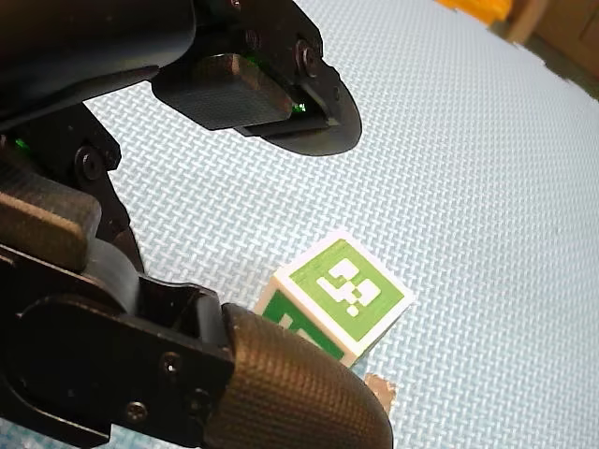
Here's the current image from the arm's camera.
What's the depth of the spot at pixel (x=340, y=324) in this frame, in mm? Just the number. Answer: 167
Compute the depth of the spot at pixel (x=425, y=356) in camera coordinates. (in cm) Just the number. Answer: 22.0
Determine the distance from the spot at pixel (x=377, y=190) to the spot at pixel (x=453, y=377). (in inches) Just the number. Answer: 3.5
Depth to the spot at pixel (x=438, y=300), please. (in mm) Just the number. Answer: 238
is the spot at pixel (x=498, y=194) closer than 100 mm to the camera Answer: Nope
